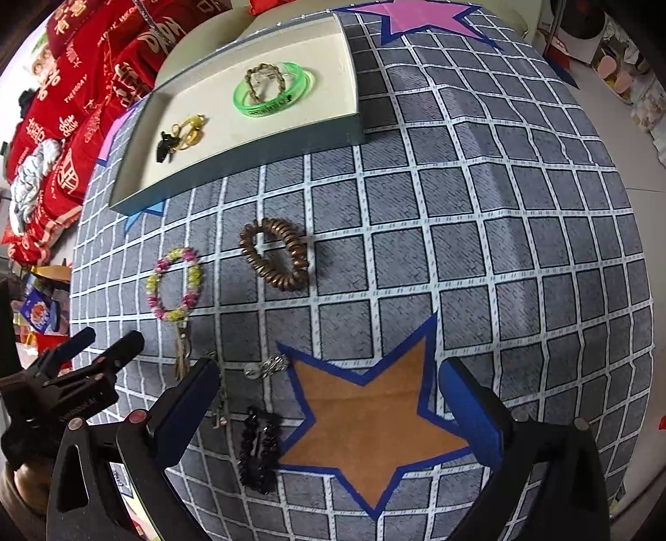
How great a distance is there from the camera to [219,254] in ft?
0.643

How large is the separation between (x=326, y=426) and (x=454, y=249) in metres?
0.145

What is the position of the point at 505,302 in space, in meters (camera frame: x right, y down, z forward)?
(0.112, 0.019, 0.141)

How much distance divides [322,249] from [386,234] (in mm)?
44

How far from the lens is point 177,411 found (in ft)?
0.219

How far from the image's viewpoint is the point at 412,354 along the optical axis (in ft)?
0.494

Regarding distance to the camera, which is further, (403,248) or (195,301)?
(195,301)

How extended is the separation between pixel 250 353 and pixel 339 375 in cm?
6.6

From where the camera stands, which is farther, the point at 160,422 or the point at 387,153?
the point at 387,153

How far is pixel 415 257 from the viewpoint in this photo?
0.526 feet

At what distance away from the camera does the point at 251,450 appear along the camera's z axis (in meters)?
0.156

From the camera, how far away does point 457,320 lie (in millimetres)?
148

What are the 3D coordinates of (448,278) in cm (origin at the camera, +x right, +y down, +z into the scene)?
(7.3, 0.4, 15.3)

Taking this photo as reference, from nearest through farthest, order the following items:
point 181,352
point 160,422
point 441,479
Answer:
point 160,422, point 441,479, point 181,352

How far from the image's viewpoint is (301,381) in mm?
163

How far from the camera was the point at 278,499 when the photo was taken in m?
0.148

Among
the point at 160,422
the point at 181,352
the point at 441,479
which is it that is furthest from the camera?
the point at 181,352

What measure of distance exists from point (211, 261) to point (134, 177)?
20.0cm

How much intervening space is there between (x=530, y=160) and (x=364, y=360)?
0.203m

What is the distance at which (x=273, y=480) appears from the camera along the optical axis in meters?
0.152

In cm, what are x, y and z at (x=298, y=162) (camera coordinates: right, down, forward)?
(-2.8, -8.7, 19.5)

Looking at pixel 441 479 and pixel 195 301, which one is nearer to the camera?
pixel 441 479

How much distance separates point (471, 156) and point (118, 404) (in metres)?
0.444
